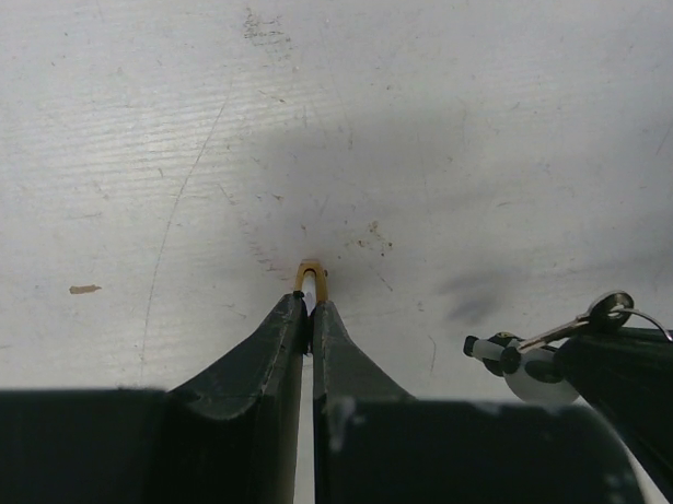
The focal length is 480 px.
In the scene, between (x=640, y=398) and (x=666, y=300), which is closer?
(x=640, y=398)

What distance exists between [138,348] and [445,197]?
0.494ft

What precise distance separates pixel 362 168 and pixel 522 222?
7.8 cm

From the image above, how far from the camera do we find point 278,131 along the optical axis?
19.5cm

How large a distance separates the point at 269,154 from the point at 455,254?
0.307 ft

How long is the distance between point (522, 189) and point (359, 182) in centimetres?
7.4

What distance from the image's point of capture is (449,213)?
0.694 ft

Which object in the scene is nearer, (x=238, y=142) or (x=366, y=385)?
(x=366, y=385)

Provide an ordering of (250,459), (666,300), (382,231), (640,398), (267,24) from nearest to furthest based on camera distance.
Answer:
(250,459) < (640,398) < (267,24) < (382,231) < (666,300)

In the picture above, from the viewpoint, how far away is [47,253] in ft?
0.631

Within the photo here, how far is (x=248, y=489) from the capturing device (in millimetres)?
61

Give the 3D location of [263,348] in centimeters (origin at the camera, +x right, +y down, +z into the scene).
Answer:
(-1.6, 2.0, 10.0)

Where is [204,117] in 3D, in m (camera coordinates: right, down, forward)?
(-0.054, -0.055, 0.191)

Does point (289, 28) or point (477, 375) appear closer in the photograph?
point (289, 28)

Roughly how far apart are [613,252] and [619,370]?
11.8cm

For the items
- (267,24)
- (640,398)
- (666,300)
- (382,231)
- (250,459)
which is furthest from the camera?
(666,300)

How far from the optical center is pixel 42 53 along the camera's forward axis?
0.586ft

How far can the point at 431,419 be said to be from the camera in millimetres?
32

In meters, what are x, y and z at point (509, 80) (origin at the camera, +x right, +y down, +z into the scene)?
(0.074, -0.074, 0.204)

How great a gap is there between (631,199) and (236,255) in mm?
183

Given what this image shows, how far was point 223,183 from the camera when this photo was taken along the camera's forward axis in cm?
19.6

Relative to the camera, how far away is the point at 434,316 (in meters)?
0.220

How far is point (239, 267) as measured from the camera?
0.669ft
